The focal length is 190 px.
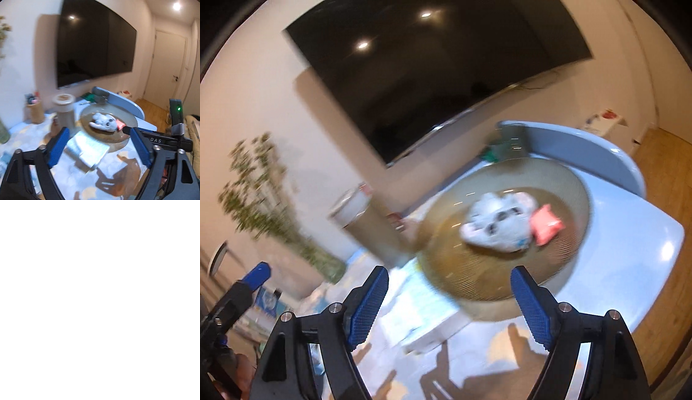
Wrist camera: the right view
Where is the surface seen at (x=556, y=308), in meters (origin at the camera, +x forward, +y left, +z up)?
(0.066, -0.047, -0.040)

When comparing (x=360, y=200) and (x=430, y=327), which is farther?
(x=360, y=200)

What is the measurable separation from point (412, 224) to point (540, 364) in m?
0.32

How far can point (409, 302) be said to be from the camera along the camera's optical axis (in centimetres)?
23.0

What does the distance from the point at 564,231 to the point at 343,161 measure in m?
0.54

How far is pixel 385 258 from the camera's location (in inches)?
11.63

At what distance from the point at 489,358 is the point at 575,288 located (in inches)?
5.29

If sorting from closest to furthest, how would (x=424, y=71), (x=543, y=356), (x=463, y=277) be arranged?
1. (x=543, y=356)
2. (x=463, y=277)
3. (x=424, y=71)

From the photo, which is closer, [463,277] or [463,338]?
[463,338]

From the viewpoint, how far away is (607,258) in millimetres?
179

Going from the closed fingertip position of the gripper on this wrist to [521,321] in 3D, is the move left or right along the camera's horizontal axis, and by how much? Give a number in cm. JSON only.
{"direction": "right", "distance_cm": 8.8}

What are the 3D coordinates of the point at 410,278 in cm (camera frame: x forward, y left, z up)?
(25.8, 5.4, -8.7)

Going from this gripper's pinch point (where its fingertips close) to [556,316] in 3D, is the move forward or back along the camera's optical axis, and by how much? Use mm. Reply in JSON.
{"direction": "back", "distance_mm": 68}

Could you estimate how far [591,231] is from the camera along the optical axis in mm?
221

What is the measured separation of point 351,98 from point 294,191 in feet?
1.09

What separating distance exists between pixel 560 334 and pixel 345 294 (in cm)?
52.6

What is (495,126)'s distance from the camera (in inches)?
22.06

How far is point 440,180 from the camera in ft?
1.92

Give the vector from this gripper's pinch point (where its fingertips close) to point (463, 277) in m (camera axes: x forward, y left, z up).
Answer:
(0.147, -0.022, -0.054)

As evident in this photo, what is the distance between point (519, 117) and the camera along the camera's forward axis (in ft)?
1.87

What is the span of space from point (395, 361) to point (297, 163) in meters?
0.56

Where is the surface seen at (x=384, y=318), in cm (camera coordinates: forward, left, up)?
(22.6, 8.9, -14.1)

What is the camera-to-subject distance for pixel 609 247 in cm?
18.6

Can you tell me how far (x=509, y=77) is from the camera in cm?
39.1

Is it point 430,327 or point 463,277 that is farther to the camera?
point 463,277

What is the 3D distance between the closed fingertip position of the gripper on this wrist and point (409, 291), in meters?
0.14

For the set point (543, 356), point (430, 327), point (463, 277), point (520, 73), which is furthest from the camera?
point (520, 73)
